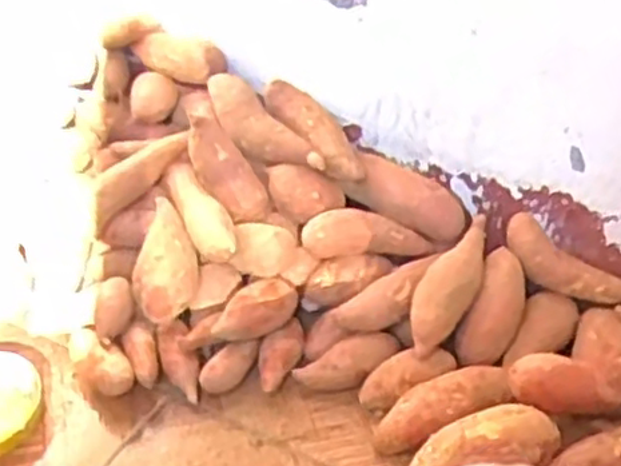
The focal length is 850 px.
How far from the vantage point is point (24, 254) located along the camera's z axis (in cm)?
99.4

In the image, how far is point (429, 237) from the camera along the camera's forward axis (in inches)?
34.87

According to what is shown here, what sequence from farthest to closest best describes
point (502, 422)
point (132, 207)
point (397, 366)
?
point (132, 207), point (397, 366), point (502, 422)

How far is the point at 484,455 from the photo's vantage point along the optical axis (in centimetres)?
70.8

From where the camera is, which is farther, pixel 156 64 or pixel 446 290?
pixel 156 64

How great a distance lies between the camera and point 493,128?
0.838 metres

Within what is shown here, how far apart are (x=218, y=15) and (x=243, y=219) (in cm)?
26.3

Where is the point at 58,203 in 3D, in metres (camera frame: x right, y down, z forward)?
(-0.300, -0.035, 1.009)

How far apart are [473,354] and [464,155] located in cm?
20.3

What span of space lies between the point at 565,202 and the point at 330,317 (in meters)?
0.262

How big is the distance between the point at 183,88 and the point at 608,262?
0.507 metres

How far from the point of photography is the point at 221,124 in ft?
2.968

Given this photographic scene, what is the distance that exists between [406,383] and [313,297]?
0.454 ft

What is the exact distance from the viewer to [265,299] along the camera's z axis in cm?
83.3

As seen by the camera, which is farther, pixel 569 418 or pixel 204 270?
pixel 204 270

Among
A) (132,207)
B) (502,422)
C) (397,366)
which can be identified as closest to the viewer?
(502,422)

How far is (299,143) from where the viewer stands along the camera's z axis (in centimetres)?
89.5

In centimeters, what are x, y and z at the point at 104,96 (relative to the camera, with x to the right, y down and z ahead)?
(-24.0, -15.9, 99.4)

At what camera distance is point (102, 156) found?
3.141 feet

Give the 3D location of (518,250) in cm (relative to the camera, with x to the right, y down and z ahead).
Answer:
(20.9, 1.8, 85.9)

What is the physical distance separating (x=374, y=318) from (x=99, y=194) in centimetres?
31.4

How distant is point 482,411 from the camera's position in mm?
745

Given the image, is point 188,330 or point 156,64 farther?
point 156,64
